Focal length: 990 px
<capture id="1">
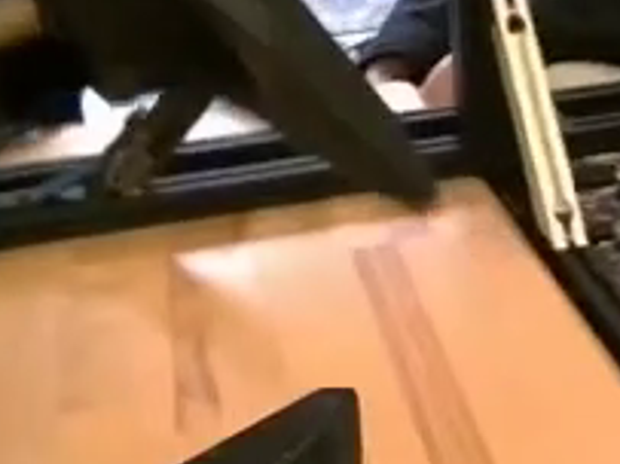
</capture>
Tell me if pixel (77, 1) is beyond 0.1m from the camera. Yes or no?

Yes

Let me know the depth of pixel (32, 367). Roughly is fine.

Approximately 0.49m

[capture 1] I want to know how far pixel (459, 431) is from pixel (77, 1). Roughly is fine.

Approximately 0.26m

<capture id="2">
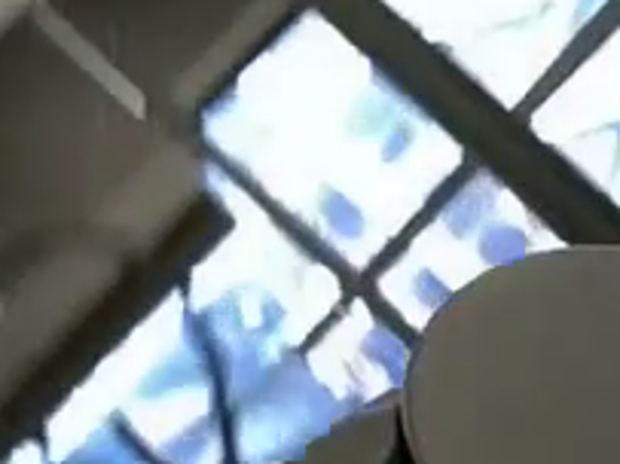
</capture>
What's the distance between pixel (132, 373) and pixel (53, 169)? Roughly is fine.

Approximately 0.68m

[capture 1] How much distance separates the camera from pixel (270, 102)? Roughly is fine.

Approximately 0.19m

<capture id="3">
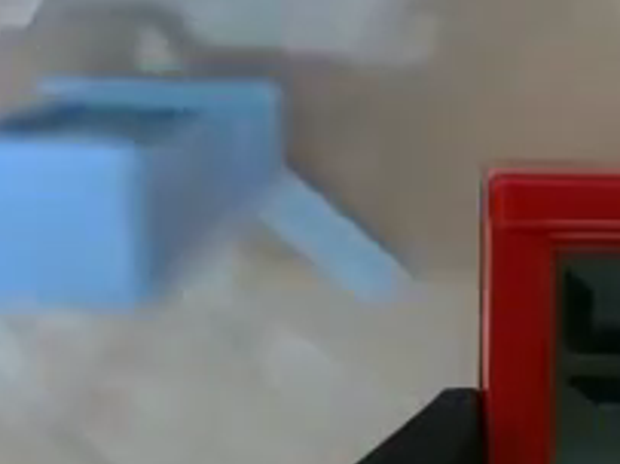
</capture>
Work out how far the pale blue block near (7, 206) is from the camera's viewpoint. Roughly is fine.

Approximately 0.10m

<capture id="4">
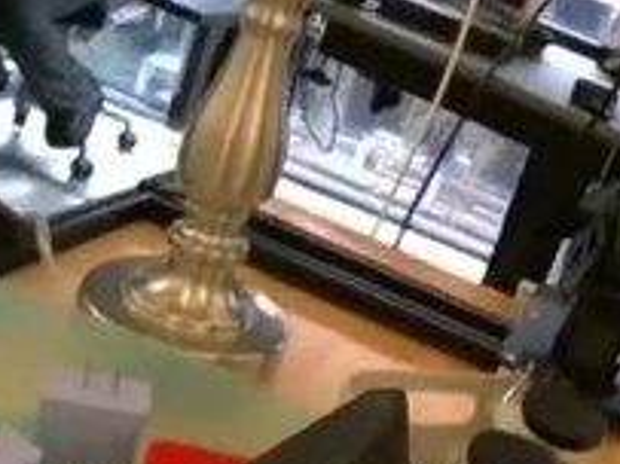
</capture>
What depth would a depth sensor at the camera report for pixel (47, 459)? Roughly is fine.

Approximately 0.47m

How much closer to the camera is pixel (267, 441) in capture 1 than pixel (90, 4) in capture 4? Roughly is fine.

3.06m

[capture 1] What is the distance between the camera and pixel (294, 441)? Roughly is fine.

Approximately 0.09m

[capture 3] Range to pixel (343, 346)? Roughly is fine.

Approximately 0.17m

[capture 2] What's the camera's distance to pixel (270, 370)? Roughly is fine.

Approximately 3.18m

